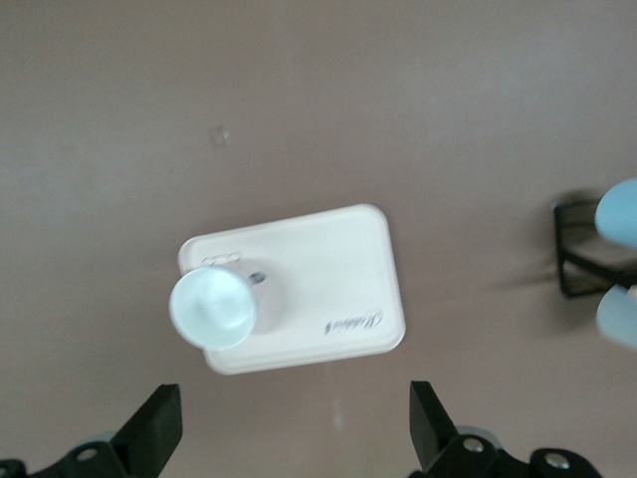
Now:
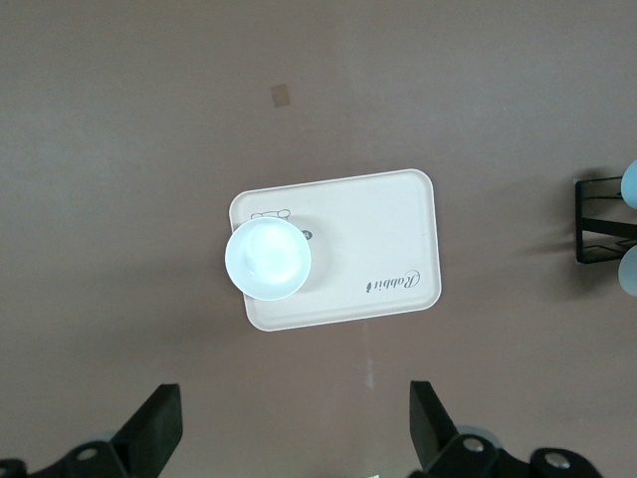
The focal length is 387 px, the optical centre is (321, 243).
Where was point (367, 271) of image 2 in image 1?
[325, 312]
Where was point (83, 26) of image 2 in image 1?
[25, 85]
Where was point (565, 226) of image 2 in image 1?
[546, 256]
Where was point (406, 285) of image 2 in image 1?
[367, 325]
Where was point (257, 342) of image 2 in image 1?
[221, 382]
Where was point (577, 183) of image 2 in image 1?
[556, 209]
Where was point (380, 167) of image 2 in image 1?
[330, 204]
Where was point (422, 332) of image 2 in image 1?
[389, 372]
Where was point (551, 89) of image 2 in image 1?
[518, 104]
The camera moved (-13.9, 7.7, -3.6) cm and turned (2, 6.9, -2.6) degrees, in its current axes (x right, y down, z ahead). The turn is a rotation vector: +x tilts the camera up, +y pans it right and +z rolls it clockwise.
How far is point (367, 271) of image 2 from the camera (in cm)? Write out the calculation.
Match in image 1: (325, 312)
Lens distortion: small
Corrected for the turn = (325, 312) rotated by (-2, -6.9, 2.6) degrees = (275, 326)
Shift in x = 275 - 367 = -92 px
Pixels from centre = 275 - 321 = -46 px
Depth = (focal length * move right - pixels from centre * move ahead) / shift = (387 * (-13.9) - (-46) * (-3.6)) / (-92) = (-5379.3 - 165.6) / (-92) = -5544.9 / (-92) = 60.3 cm
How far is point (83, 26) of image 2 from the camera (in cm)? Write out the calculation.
Match in image 1: (25, 85)
Lens distortion: small
Corrected for the turn = (25, 85) rotated by (-2, -6.9, 2.6) degrees = (-43, 69)
Shift in x = -43 - 83 = -126 px
Pixels from centre = -43 - 321 = -364 px
Depth = (focal length * move right - pixels from centre * move ahead) / shift = (387 * (-13.9) - (-364) * (-3.6)) / (-126) = (-5379.3 - 1310.4) / (-126) = -6689.7 / (-126) = 53.1 cm
